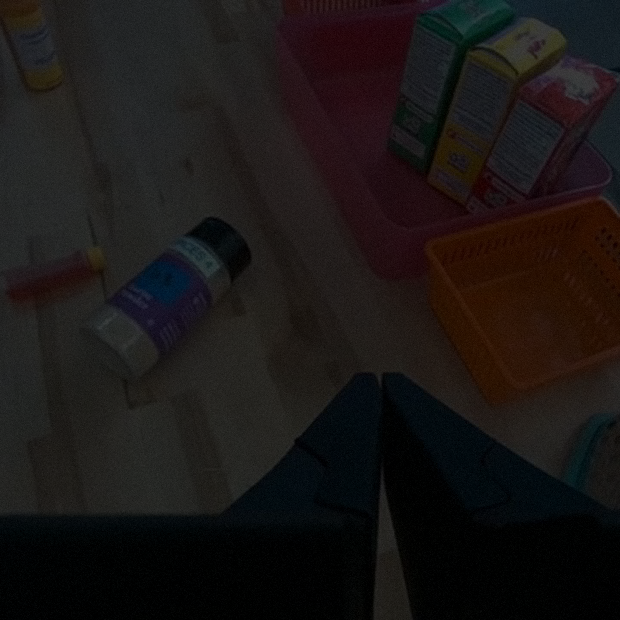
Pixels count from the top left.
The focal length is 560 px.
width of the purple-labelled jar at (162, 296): 0.048 m.
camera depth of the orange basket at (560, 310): 0.413 m.
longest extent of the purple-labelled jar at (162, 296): 0.115 m.
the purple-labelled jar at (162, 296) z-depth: 0.330 m.
